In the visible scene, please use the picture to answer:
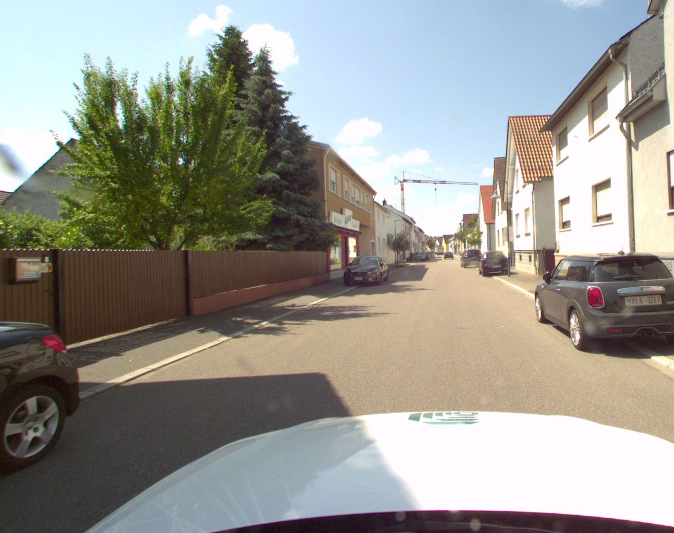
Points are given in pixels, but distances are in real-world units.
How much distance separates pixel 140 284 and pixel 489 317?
7.56 meters

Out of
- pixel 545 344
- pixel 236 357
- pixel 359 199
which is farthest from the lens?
pixel 359 199

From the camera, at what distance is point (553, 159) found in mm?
17506

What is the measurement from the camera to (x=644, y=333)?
553 cm

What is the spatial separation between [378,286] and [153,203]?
11204 mm

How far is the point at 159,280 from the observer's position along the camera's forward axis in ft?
36.2

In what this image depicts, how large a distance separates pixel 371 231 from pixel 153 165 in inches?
1245

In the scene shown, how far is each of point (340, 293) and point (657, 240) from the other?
38.4ft

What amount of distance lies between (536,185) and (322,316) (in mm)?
15935

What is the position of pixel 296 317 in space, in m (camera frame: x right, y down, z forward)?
(-0.90, 1.26, 11.53)

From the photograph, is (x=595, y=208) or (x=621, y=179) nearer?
(x=621, y=179)

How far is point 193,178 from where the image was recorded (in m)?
12.8

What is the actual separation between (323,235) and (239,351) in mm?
12879

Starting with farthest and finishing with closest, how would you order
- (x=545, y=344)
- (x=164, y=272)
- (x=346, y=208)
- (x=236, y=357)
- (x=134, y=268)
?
1. (x=346, y=208)
2. (x=164, y=272)
3. (x=134, y=268)
4. (x=236, y=357)
5. (x=545, y=344)

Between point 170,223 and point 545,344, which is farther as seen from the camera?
point 170,223

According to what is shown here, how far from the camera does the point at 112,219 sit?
1239 cm

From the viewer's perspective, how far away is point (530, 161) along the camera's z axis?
22.1 m

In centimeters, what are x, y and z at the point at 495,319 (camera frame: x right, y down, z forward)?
(340, 114, 881)

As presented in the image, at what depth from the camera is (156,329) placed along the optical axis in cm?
1035

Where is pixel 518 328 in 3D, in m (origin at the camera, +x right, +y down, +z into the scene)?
(3.41, 1.17, 7.69)

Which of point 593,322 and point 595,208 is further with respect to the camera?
point 595,208

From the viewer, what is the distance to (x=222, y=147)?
13061 millimetres

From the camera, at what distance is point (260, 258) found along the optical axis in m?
16.2
